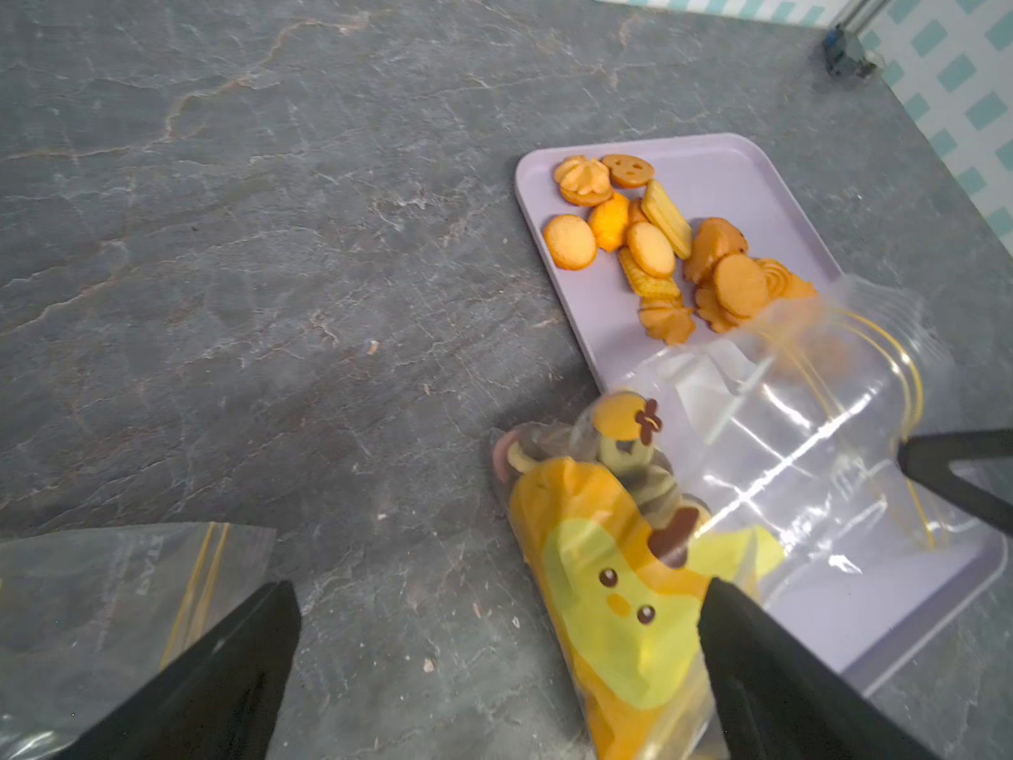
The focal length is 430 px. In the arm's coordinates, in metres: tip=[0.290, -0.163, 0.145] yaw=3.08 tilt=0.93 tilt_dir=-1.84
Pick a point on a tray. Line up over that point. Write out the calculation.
Tray: at (866, 615)
Where the gripper would land: (424, 591)
Offset right in the image ≈ 0.276 m
Offset up in the image ≈ -0.015 m
Image right, in the arm's axes = (cos(yaw), sin(yaw)) = (cos(3.08), sin(3.08)) = (-0.998, 0.062)
Image up, in the arm's axes = (-sin(yaw), cos(yaw)) = (-0.062, -0.998)
Move = offset right × image right + offset up × image up = 0.276 × (-0.998, 0.062) + (-0.015) × (-0.062, -0.998) = (-0.275, 0.032) m
New position = tip + move = (0.290, -0.163) + (-0.275, 0.032) = (0.015, -0.131) m
Distance to move = √((-0.275)² + 0.032²) = 0.277 m
Lined up before moving (within 0.02 m)? 0.277 ≥ 0.02, so no
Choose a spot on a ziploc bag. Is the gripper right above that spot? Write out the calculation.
Ziploc bag: at (43, 624)
Where the gripper would land: (424, 591)
Offset right in the image ≈ -0.155 m
Offset up in the image ≈ -0.010 m
Image right, in the arm's axes = (cos(yaw), sin(yaw)) = (cos(3.08), sin(3.08)) = (-0.998, 0.062)
Image up, in the arm's axes = (-sin(yaw), cos(yaw)) = (-0.062, -0.998)
Move = offset right × image right + offset up × image up = -0.155 × (-0.998, 0.062) + (-0.010) × (-0.062, -0.998) = (0.155, 0.000) m
New position = tip + move = (0.290, -0.163) + (0.155, 0.000) = (0.445, -0.163) m
Distance to move = √(0.155² + 0.000²) = 0.155 m
Lined up (within 0.02 m)? 0.155 ≥ 0.02, so no
